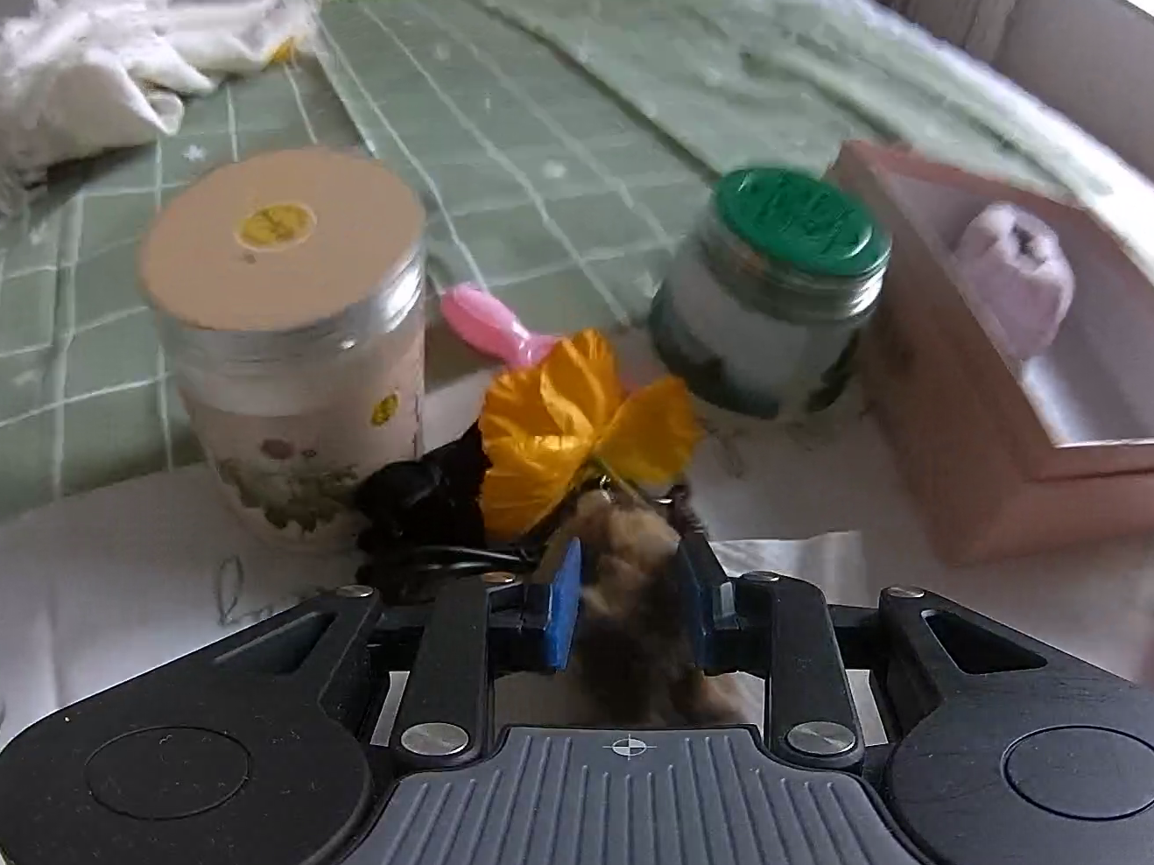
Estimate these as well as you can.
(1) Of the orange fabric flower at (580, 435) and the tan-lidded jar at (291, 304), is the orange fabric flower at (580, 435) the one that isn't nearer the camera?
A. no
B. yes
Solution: B.
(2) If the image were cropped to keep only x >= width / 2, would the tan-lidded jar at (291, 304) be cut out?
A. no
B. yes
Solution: B.
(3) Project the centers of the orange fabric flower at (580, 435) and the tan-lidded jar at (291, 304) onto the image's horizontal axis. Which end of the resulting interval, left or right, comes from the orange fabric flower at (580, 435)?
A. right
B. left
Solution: A.
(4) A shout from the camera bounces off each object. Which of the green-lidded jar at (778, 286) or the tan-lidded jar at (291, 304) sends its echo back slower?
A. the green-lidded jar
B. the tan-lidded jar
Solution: A.
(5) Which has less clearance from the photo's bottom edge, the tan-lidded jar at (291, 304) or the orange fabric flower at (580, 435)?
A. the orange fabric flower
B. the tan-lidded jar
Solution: A.
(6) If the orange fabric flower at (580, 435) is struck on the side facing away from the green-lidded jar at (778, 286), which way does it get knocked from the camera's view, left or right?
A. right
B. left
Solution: A.
